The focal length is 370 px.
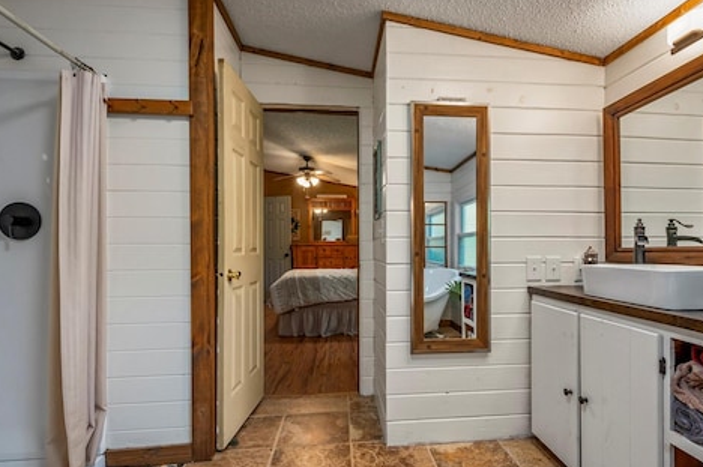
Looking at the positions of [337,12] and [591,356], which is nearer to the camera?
[591,356]

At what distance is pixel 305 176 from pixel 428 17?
426 cm

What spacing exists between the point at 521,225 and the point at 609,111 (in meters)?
0.79

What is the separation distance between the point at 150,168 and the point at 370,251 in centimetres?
143

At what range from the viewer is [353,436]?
2.08m

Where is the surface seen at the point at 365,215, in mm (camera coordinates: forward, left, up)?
(2730, -118, 128)

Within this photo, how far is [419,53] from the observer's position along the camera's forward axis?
2.00 m

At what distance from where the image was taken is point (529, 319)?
199 centimetres

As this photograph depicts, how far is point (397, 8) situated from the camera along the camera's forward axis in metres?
1.94

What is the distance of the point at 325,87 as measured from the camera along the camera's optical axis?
8.90 ft

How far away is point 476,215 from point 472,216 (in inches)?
1.0

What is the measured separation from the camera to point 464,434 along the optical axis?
1.96 metres

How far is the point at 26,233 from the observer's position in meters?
1.87

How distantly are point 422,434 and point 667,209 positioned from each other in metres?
1.66

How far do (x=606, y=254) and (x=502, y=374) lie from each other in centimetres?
88

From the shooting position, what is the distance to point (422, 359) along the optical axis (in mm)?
1968

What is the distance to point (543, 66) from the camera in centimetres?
203

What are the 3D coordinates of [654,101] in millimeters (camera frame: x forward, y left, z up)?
(1720, -1475, 640)

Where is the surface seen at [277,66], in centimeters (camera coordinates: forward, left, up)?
(269, 51, 117)

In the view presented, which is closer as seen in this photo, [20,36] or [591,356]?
[591,356]

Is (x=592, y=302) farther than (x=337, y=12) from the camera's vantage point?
No
